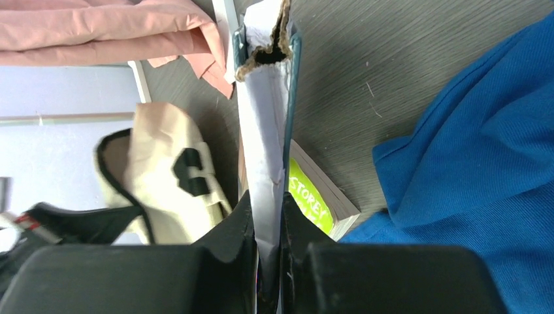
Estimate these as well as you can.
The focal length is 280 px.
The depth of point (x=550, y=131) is 150 millimetres.
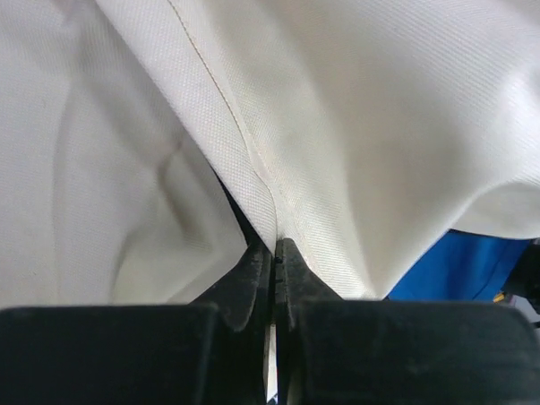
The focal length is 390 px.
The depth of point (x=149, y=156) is 212 millimetres.
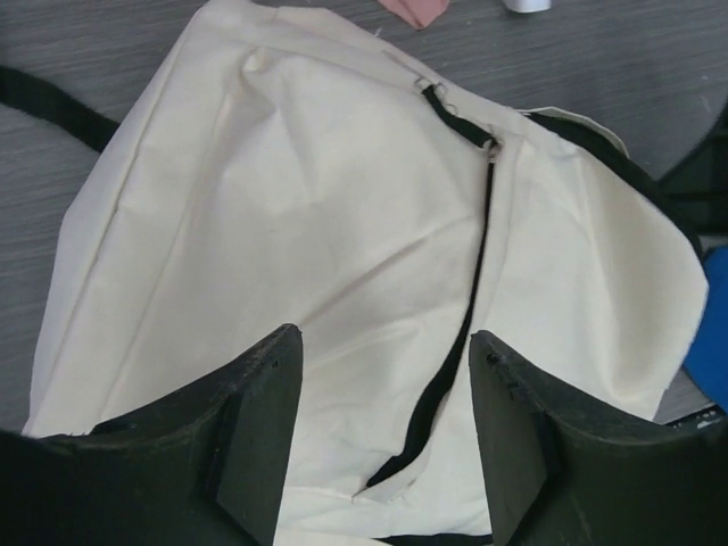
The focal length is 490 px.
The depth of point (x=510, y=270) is 272 millimetres.
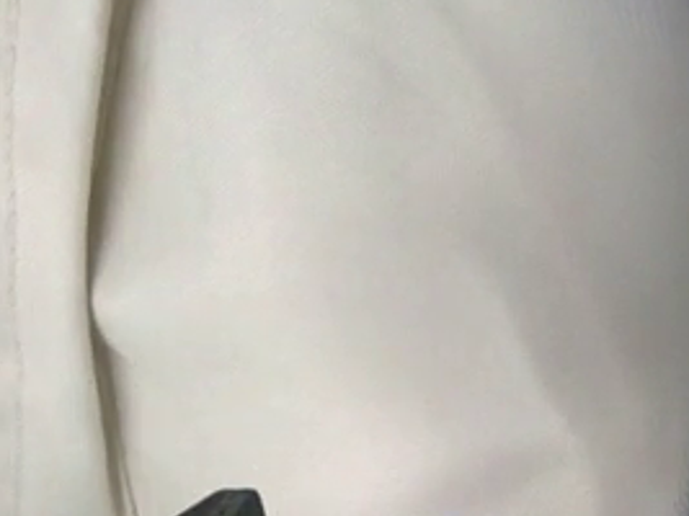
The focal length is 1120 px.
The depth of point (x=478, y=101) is 196 millimetres.
